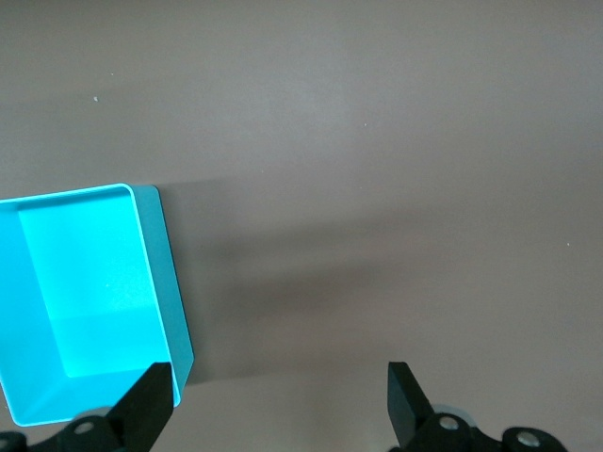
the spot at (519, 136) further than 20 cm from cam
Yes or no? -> Yes
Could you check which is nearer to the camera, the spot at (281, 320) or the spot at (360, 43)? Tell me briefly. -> The spot at (360, 43) is closer.
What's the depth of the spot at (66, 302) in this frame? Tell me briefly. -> 58.5 cm, roughly.
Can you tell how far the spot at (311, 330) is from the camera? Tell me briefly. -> 59.8 cm, roughly.
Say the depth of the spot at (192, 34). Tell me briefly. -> Depth: 50.5 cm.
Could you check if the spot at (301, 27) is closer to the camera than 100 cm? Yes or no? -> Yes
